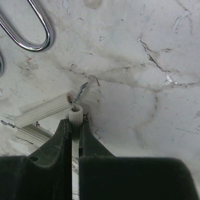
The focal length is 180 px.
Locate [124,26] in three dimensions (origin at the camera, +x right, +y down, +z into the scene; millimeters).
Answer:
(14, -43, 108)

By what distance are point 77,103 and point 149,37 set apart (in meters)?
0.069

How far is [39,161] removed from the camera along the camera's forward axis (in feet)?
0.220

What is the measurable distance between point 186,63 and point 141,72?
0.027 meters

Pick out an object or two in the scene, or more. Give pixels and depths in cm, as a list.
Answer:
- white ribbed tube (76,113): 13.2 cm

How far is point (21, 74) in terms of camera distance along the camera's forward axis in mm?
135

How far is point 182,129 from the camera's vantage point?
0.140m

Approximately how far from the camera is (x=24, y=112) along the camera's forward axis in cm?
15.6

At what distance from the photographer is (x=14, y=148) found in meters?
0.186

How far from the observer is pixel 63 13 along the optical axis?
10.8 centimetres

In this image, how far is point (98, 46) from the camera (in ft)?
0.380

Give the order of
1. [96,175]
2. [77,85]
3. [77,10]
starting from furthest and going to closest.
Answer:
[77,85] → [77,10] → [96,175]

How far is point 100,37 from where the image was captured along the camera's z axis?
0.113 metres

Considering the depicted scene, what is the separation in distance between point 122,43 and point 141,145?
0.087m

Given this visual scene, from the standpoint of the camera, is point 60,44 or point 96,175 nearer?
point 96,175

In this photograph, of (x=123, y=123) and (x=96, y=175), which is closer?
(x=96, y=175)

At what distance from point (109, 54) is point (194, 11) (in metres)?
0.051

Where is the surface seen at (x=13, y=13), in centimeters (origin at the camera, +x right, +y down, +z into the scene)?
(-5.5, -5.6, 11.1)
